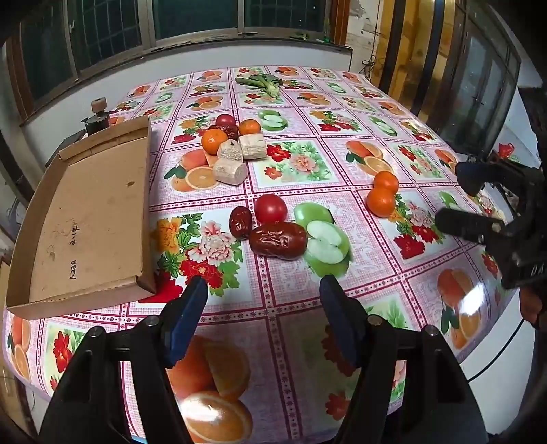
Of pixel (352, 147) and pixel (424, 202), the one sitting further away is pixel (352, 147).
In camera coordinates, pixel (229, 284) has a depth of 164 millimeters.
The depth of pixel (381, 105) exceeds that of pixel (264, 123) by 129 millimeters.
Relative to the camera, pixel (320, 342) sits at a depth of 131 millimeters.
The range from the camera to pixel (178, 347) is 70 millimeters.
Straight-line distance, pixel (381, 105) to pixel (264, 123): 394 millimeters.
